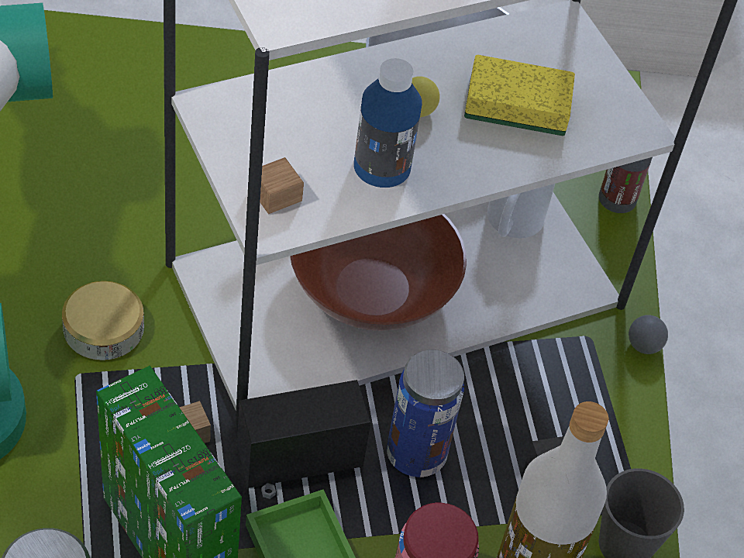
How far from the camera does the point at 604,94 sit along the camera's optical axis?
63.74 inches

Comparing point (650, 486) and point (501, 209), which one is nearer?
point (650, 486)

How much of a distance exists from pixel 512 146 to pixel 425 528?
0.379m

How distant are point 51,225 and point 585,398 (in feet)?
2.043

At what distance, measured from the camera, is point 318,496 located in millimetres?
1584

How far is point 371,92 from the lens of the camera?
4.744 ft

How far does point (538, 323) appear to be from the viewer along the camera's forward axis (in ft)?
5.763

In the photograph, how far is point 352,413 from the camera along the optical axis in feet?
5.154

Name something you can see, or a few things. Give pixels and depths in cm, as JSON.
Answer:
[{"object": "box", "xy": [163, 474], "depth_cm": 138.6}, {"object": "bowl", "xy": [386, 274], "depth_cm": 177.3}]

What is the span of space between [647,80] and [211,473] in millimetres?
1741

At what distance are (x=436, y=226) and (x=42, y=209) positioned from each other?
44.6cm

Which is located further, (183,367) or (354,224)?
(183,367)

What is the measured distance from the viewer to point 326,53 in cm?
200.3

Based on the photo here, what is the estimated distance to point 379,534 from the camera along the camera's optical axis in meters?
1.587

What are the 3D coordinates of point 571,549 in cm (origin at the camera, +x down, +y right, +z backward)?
(24.4, 18.0, -144.0)

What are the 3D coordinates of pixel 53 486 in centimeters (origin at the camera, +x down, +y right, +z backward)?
(20.6, -31.7, -158.6)

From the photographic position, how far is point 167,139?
1.607 metres

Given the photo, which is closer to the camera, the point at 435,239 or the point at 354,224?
the point at 354,224
